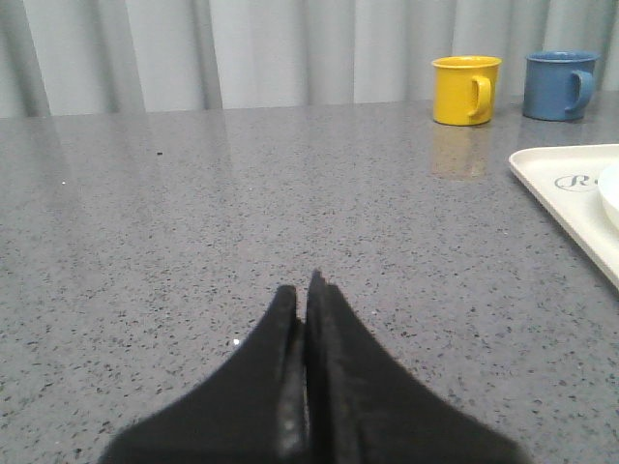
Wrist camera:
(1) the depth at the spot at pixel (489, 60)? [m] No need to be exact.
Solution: 0.57 meters.
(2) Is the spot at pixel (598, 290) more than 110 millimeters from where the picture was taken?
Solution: Yes.
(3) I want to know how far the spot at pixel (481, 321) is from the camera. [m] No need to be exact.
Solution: 0.23 meters.
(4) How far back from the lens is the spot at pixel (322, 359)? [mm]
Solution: 89 millimeters.
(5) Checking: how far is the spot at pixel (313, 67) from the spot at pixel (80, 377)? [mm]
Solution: 576 millimeters.
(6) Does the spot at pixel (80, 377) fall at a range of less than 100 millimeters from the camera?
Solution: No.
